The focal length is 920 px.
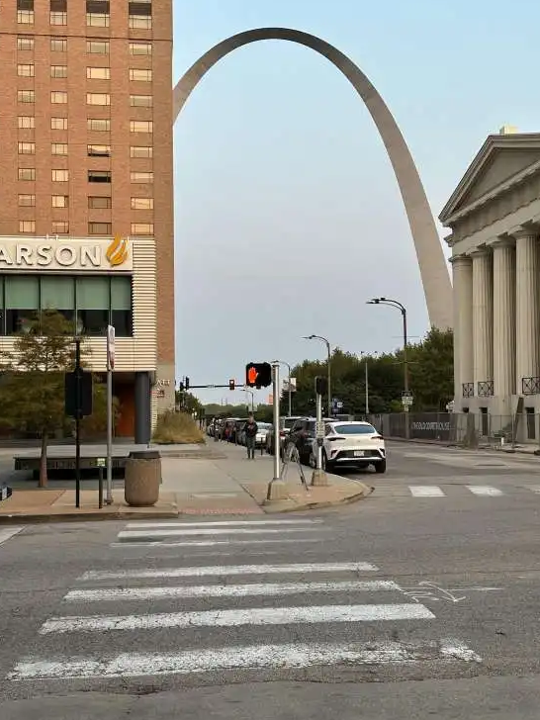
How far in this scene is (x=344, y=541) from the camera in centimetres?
1251

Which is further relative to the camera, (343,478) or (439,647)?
(343,478)

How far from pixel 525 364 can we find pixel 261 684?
179 feet

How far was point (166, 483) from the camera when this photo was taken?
2340 centimetres

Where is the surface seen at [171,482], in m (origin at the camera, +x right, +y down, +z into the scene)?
(-2.54, 3.15, 23.68)

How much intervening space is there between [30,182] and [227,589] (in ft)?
234

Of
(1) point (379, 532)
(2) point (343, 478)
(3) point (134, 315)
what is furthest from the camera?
(3) point (134, 315)

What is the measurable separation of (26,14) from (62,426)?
6482cm

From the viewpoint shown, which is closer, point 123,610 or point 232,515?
point 123,610

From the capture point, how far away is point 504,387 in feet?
202

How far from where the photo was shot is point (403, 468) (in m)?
30.7

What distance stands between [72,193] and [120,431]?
29.3 m

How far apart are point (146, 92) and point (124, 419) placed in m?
33.8

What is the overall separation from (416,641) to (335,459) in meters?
21.4

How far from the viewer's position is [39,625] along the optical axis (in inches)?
297

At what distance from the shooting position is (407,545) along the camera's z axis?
12046 mm

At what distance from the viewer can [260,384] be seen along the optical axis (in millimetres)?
18512

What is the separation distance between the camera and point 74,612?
8005 mm

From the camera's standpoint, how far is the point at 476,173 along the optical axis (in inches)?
2488

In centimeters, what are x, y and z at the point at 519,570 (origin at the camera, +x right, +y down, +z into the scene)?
(273, 230, 1003)

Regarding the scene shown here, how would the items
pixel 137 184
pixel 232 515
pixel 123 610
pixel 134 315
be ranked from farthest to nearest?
1. pixel 137 184
2. pixel 134 315
3. pixel 232 515
4. pixel 123 610

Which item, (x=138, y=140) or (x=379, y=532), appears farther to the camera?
(x=138, y=140)

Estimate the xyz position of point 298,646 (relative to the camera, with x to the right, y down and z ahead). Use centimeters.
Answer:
(21, 211, 678)
